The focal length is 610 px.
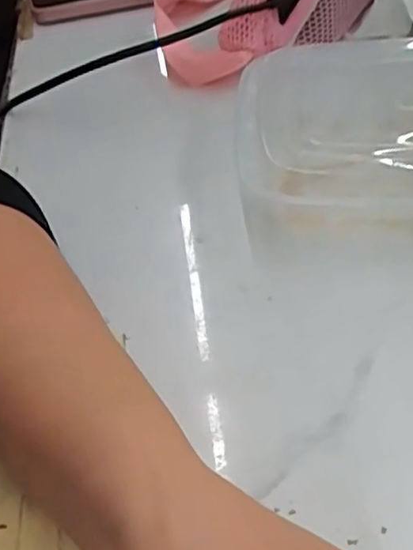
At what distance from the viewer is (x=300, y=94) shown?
362 mm

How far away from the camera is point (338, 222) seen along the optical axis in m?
0.313

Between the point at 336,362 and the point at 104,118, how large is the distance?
0.801 feet

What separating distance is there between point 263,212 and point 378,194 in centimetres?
5.9

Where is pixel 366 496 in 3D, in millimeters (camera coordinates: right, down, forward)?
(63, 88, 227)

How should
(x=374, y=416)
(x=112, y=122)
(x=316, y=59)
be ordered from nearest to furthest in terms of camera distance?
(x=374, y=416) < (x=316, y=59) < (x=112, y=122)

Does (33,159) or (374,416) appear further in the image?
(33,159)

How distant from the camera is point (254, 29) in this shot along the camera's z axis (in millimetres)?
433

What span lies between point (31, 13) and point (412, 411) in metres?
0.437

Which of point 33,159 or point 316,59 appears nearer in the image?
point 316,59

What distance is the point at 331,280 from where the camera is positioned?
0.301 metres

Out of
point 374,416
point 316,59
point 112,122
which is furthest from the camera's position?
point 112,122

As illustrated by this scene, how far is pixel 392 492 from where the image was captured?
22.7 centimetres

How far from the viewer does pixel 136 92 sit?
16.53 inches

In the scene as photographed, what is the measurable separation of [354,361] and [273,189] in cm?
9.9

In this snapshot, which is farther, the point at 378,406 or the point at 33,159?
the point at 33,159

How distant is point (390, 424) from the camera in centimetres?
24.8

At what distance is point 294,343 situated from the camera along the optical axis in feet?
0.933

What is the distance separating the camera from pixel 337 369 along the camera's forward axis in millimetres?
270

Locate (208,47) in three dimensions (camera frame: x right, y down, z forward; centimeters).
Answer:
(0.3, -15.0, 42.6)

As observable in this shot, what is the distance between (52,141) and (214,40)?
127 millimetres

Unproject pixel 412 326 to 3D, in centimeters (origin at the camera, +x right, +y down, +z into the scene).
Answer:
(9.7, 2.5, 27.8)

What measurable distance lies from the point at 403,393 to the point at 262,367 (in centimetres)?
6.6
